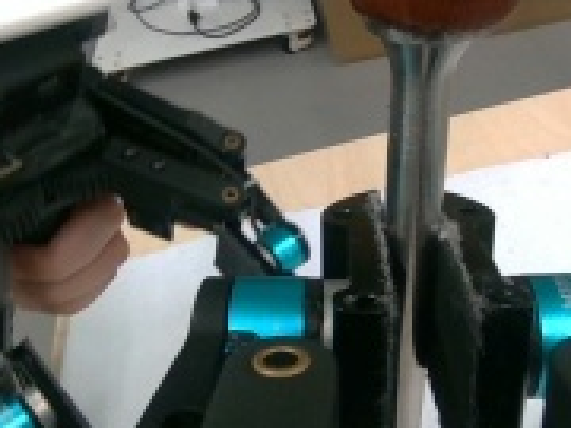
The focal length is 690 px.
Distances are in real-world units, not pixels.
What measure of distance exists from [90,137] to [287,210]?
33.0 cm

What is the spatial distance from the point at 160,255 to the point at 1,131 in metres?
0.313

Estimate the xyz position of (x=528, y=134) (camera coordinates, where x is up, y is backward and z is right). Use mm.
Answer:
(67, -568, 204)

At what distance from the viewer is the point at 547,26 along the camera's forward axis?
191.8cm

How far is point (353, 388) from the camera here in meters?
0.079

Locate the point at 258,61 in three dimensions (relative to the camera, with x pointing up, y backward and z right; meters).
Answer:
(0.445, -2.037, -0.075)

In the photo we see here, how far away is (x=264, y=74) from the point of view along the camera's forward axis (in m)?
1.969

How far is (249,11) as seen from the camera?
2114mm

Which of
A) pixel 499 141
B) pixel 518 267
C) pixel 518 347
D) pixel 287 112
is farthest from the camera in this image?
pixel 287 112

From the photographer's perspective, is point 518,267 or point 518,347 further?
point 518,267

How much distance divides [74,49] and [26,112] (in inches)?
1.02

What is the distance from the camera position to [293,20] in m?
2.014

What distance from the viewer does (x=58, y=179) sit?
234mm

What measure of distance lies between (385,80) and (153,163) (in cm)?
165.8

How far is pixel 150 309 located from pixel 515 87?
4.844 feet

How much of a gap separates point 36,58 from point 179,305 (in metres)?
0.298

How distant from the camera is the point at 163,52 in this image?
6.692 ft

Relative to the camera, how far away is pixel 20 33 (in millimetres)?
199

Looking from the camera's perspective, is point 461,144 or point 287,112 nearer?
point 461,144

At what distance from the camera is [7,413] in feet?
0.598

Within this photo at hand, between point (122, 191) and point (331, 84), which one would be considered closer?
point (122, 191)

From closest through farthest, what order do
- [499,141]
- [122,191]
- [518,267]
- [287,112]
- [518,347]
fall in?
[518,347]
[122,191]
[518,267]
[499,141]
[287,112]

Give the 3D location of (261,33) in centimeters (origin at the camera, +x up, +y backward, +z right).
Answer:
(51.7, -198.9, -6.4)
